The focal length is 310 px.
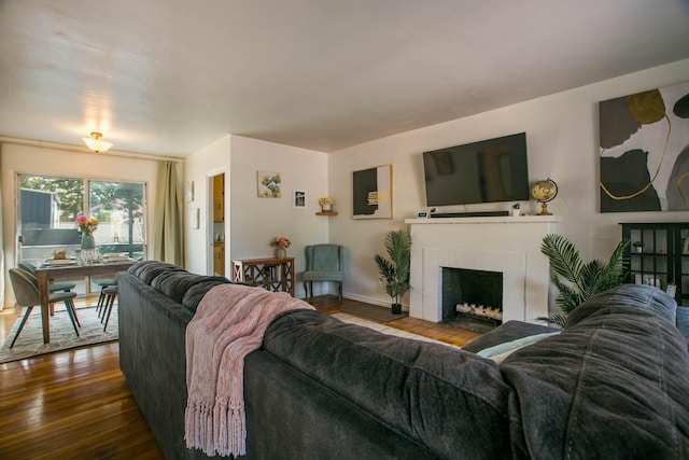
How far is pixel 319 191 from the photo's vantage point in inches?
214

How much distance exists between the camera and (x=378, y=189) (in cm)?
466

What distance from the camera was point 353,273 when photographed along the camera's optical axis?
16.7ft

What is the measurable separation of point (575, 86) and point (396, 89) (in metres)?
1.65

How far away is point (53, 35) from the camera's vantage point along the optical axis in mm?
2064

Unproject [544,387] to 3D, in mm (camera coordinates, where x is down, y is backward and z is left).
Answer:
(237, -471, -302)

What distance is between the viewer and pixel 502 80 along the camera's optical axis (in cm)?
276

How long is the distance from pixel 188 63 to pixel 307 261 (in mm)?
3391

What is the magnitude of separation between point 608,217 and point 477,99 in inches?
64.0

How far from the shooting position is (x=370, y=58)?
2.39m

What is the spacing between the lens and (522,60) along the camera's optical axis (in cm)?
243

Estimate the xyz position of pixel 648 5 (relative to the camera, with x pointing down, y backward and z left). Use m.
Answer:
(-1.31, -1.82, -1.77)

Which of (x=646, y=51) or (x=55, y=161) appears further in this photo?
(x=55, y=161)

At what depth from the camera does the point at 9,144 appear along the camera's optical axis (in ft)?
15.0

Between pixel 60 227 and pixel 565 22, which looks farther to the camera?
pixel 60 227

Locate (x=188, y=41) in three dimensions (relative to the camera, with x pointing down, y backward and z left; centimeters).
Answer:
(-130, -215, 107)

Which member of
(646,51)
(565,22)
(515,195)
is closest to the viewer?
(565,22)

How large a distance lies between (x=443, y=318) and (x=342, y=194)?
252 cm

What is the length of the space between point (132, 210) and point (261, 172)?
2.84m

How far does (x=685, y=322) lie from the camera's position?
4.43ft

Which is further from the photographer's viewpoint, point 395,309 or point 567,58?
point 395,309

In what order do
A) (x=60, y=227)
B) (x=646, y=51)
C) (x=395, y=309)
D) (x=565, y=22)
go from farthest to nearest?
(x=60, y=227)
(x=395, y=309)
(x=646, y=51)
(x=565, y=22)

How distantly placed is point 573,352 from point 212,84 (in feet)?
10.4
